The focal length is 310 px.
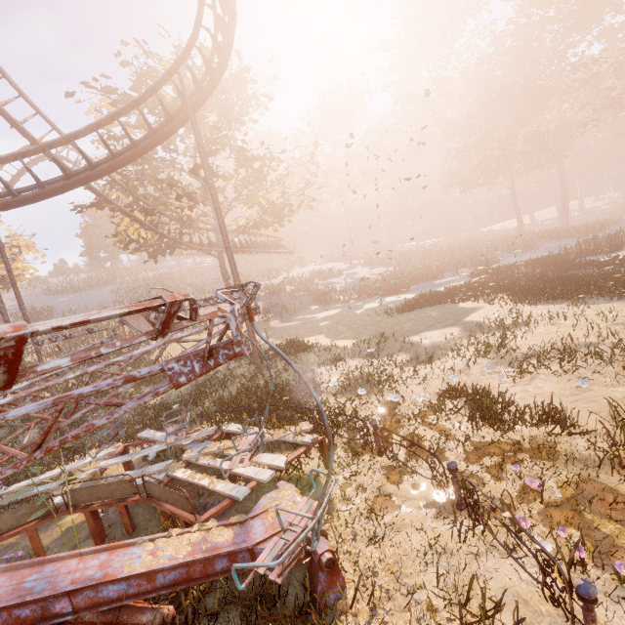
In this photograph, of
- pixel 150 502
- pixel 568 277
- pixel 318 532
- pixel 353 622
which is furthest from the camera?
pixel 568 277

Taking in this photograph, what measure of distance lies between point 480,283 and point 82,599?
21.2 meters

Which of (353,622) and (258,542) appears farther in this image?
(258,542)

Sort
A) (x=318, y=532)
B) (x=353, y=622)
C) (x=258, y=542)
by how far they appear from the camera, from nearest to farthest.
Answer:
1. (x=318, y=532)
2. (x=353, y=622)
3. (x=258, y=542)

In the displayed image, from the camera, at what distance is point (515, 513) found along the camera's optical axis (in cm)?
452

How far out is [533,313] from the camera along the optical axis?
11398 millimetres

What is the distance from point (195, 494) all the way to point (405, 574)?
14.9 feet

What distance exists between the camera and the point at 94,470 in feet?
24.4

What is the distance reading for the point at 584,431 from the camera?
19.1ft

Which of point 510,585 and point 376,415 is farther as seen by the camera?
point 376,415

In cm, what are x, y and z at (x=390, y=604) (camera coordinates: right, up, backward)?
(91, -344, -367)

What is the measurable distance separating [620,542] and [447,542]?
77.8 inches

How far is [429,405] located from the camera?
8.48m

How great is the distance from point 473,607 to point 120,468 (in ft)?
33.7

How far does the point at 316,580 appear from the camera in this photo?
391 cm

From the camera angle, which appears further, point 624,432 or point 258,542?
point 624,432

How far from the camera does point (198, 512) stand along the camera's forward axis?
20.0ft

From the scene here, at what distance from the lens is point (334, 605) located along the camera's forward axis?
3.90 meters

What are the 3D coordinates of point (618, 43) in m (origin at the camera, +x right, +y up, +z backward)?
(51.62, 45.36, -52.69)

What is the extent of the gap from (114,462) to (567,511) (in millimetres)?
9002

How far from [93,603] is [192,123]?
1343cm

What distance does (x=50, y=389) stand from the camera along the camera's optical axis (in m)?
12.2

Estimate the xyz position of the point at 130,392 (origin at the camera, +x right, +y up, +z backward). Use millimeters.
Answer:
(-7850, -3430, -13469)
